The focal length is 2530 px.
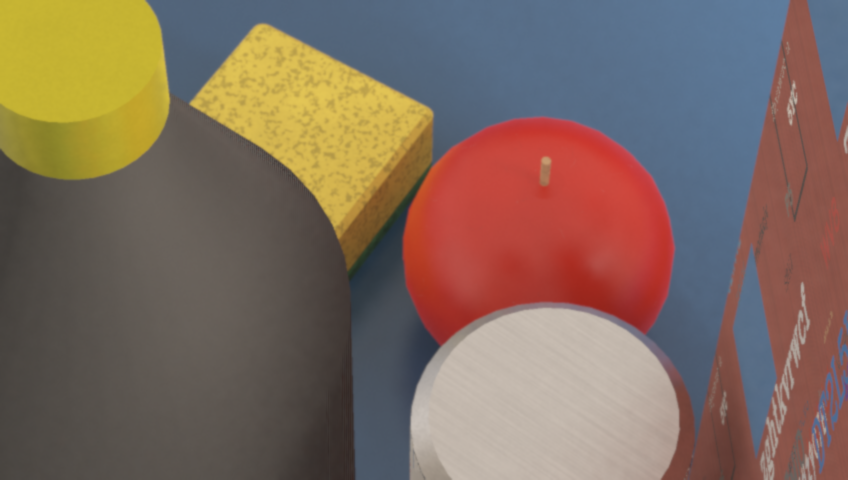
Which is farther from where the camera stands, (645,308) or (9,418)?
(645,308)

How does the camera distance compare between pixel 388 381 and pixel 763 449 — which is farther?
pixel 388 381

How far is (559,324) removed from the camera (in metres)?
0.597

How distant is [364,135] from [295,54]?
3.6cm

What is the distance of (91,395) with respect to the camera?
43.4 centimetres

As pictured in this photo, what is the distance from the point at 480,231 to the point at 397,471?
7.9 cm

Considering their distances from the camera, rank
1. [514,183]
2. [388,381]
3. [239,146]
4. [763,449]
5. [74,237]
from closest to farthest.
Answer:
[74,237], [239,146], [763,449], [514,183], [388,381]

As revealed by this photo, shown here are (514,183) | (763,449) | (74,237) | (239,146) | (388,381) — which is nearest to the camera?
(74,237)

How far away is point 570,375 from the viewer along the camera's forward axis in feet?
1.935

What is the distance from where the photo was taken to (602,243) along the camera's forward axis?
2.226 feet

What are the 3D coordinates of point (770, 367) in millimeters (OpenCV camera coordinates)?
(75, 28, 550)

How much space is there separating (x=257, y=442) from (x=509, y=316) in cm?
15.7

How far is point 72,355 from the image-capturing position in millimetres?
430

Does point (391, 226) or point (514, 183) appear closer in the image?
point (514, 183)

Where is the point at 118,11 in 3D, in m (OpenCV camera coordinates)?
(-0.049, -0.037, 0.408)

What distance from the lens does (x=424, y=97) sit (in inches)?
30.85

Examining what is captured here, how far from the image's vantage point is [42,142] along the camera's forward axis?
401 millimetres

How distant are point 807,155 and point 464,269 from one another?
7.74 inches

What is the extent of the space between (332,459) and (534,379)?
0.113 m

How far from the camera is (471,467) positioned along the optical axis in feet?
1.891

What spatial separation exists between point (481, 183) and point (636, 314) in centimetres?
5.6

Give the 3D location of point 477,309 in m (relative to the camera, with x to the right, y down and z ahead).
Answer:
(0.014, 0.019, 0.682)

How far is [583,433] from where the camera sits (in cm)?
58.2
